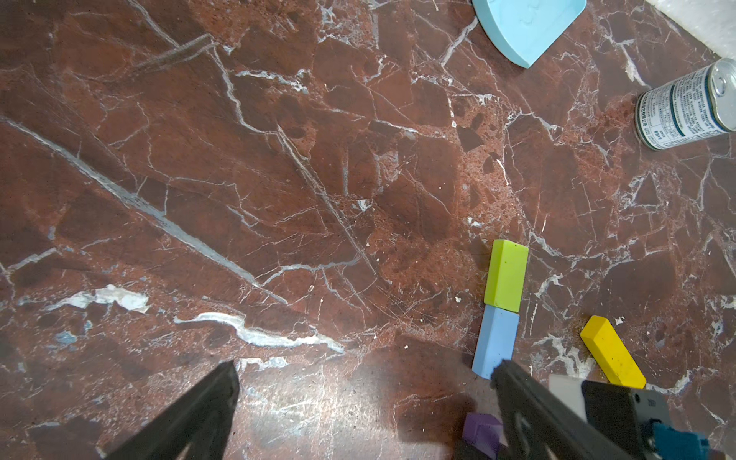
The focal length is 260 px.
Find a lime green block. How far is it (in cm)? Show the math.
Pixel: (510, 254)
Edge pixels: (501, 307), (511, 242)
Size in pixels = sqrt((511 - 501)^2 + (307 - 242)^2) = 66 px
Actual size ≈ 5.9 cm
Distance from the camera = focal length * actual size / size in pixels = 260 * 5.9 / 66 = 23.2 cm
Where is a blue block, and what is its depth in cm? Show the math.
Pixel: (494, 349)
Edge pixels: (478, 339), (513, 347)
Size in pixels = sqrt((513 - 478)^2 + (347 - 339)^2) = 36 px
Actual size ≈ 3.3 cm
Distance from the camera = focal length * actual size / size in pixels = 260 * 3.3 / 36 = 23.8 cm
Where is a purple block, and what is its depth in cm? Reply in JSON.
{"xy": [484, 428], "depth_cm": 22.1}
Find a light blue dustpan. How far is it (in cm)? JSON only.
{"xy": [522, 24], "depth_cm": 28.0}
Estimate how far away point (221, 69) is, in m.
0.200
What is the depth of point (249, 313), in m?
0.196
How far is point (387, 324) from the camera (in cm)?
22.5
